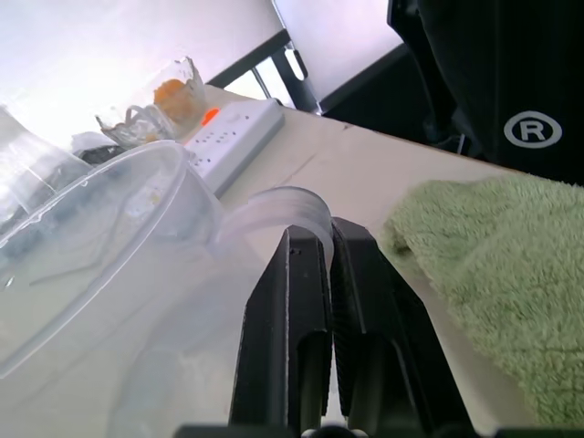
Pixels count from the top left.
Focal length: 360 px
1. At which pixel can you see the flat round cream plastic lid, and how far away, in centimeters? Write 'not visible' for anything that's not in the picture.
not visible
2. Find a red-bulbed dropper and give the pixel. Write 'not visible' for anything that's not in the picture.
not visible
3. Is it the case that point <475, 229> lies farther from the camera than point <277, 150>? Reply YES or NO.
NO
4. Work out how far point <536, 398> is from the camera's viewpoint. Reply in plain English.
The depth of point <536, 398> is 11.1 cm.
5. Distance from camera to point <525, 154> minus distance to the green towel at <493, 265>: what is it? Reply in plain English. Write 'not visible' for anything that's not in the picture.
Behind the green towel at <493, 265>, at a greater camera distance, sits point <525, 154>, by 22.4 cm.
